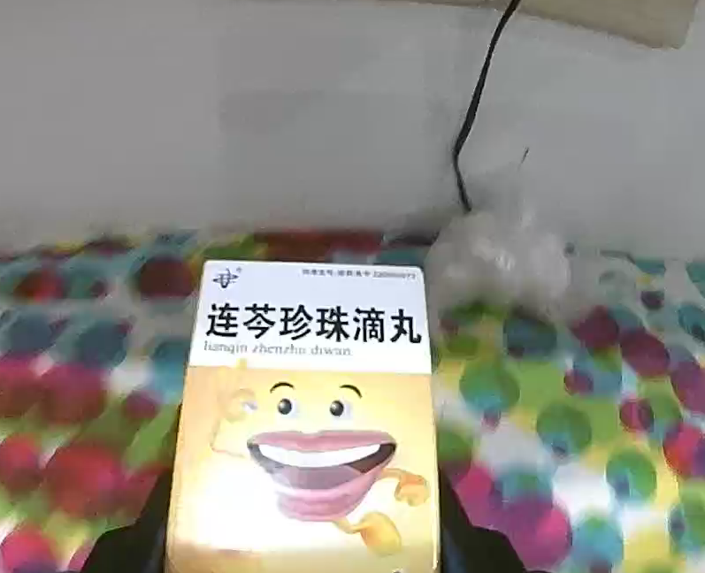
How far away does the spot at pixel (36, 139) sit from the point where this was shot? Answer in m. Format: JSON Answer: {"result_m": 0.190}
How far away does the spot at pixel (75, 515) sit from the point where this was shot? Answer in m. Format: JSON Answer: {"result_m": 0.152}
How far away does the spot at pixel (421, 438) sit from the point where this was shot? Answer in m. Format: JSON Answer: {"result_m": 0.092}
